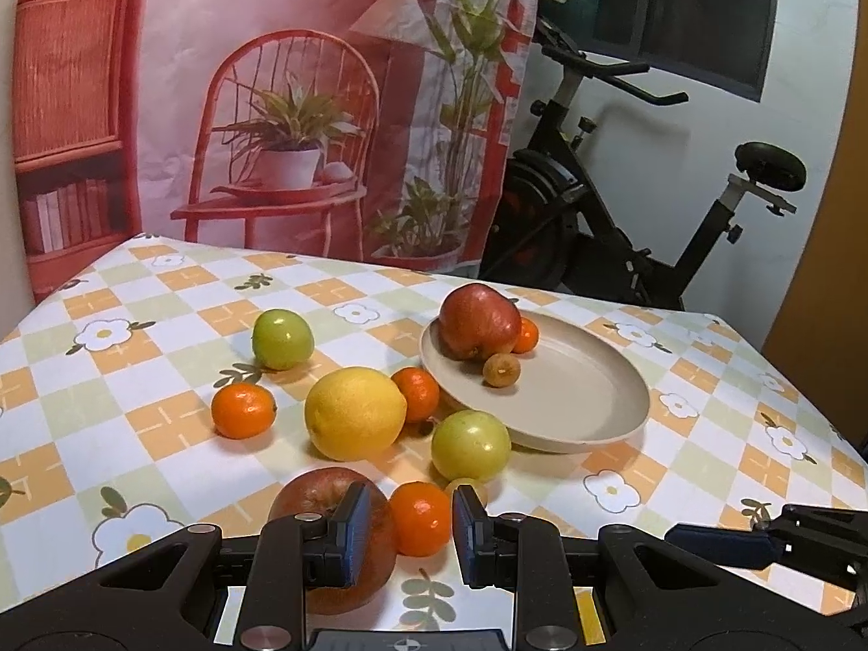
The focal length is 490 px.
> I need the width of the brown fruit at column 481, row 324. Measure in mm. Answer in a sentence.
Measured across, the brown fruit at column 481, row 324 comes to 67 mm.
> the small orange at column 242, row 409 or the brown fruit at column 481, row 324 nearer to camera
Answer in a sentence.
From the camera's viewpoint, the closer of the small orange at column 242, row 409 and the brown fruit at column 481, row 324 is the small orange.
